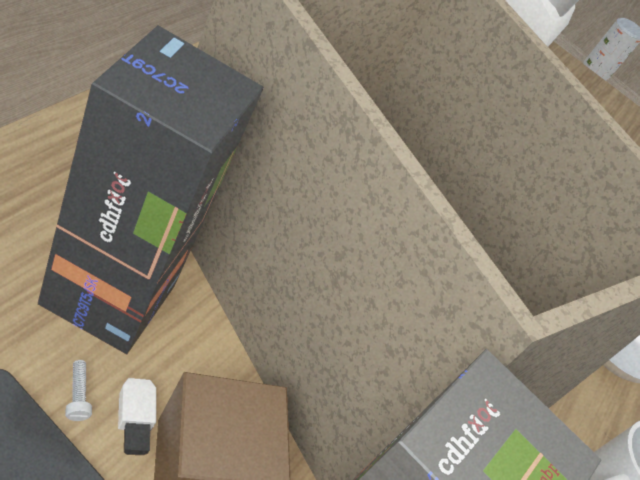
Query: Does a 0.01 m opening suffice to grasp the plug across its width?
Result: Nope.
